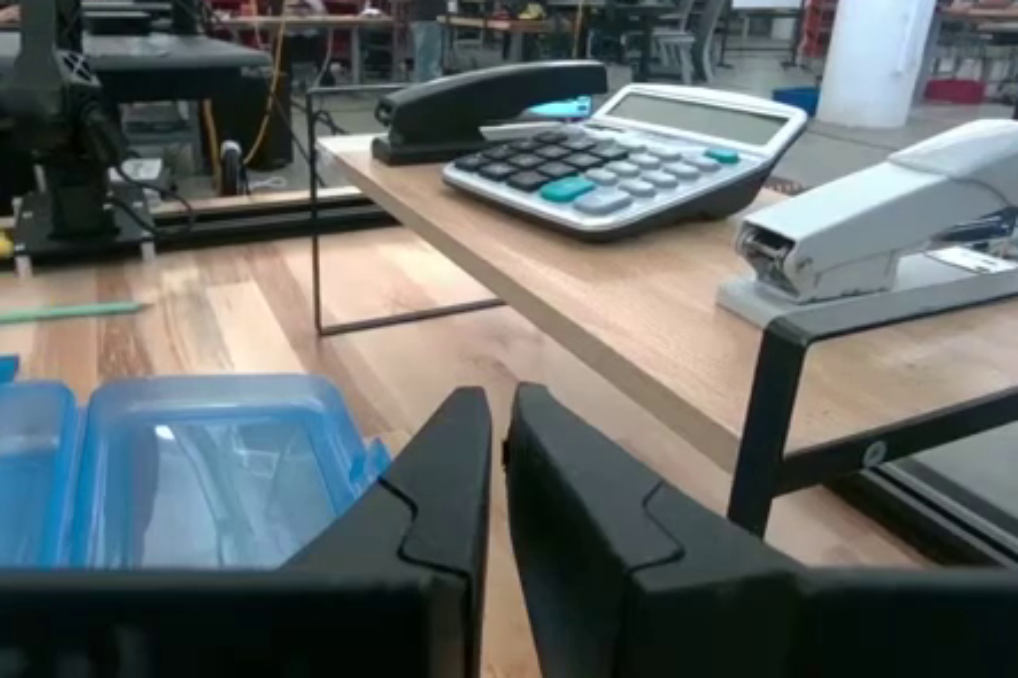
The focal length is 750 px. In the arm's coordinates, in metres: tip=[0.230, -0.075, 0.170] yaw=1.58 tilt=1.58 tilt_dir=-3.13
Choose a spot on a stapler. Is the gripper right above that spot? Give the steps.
Stapler: at (899, 207)
Where the gripper would land: below the image
Gap right in the image ≈ 0.140 m
Gap up in the image ≈ 0.136 m
Image right, in the arm's axes = (cos(yaw), sin(yaw)) = (cos(1.58), sin(1.58)) = (-0.009, 1.000)
Image up, in the arm's axes = (-sin(yaw), cos(yaw)) = (-1.000, -0.009)
Move = gap right × image right + gap up × image up = 0.140 × (-0.009, 1.000) + 0.136 × (-1.000, -0.009) = (-0.137, 0.139) m
New position = tip + move = (0.230, -0.075) + (-0.137, 0.139) = (0.093, 0.064) m
Distance to move = √((-0.137)² + 0.139²) = 0.195 m
Lined up (within 0.02 m)? 0.195 ≥ 0.02, so no
